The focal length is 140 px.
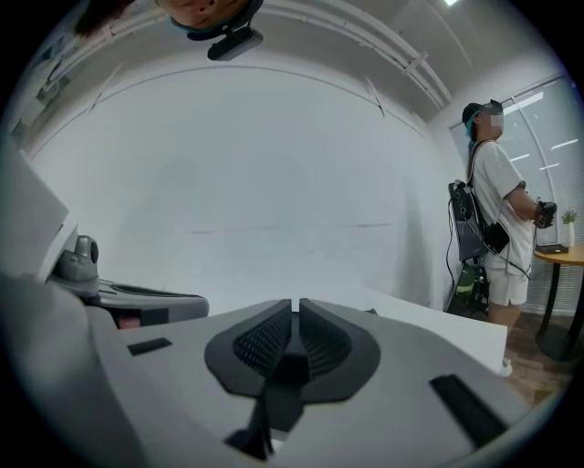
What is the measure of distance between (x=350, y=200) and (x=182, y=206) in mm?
715

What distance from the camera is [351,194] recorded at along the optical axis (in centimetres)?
63.8

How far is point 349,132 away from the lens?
679 mm

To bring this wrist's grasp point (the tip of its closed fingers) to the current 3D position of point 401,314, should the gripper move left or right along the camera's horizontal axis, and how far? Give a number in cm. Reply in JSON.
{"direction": "right", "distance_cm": 34.8}

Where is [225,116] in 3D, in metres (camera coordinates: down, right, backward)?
(-0.530, -0.309, -0.481)

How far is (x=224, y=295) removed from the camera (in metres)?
0.443

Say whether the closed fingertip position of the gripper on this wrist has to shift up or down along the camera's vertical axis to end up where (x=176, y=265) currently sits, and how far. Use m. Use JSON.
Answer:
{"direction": "down", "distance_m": 0.063}

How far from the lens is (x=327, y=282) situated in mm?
565

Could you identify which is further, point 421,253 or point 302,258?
point 421,253

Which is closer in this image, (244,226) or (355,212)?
(244,226)

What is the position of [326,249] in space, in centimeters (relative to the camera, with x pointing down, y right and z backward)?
(7.3, 13.8, -57.4)

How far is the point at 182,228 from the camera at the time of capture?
41.3 cm

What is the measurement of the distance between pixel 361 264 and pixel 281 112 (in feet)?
2.805

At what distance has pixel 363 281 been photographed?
2.054 feet

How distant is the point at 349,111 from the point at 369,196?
61.5 cm

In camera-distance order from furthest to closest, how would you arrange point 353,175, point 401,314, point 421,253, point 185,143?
1. point 421,253
2. point 353,175
3. point 185,143
4. point 401,314

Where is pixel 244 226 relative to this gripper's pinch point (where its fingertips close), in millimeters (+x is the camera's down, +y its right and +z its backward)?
(-77, -172, -375)

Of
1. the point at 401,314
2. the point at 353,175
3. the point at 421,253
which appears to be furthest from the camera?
the point at 421,253

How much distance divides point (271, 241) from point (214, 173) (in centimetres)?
34.2

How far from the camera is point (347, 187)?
0.633 metres

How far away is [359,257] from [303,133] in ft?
2.154

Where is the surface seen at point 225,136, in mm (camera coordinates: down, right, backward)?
(-405, -286, -478)

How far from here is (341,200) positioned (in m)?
0.616

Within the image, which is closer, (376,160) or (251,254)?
(251,254)

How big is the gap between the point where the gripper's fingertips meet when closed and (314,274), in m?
0.469

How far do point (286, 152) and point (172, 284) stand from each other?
2.265 ft

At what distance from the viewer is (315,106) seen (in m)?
0.628
